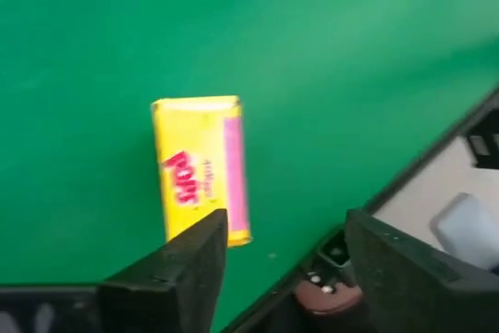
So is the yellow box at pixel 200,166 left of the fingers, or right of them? My answer: left.
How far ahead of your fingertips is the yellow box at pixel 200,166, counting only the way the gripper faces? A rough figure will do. Still 0.03m.
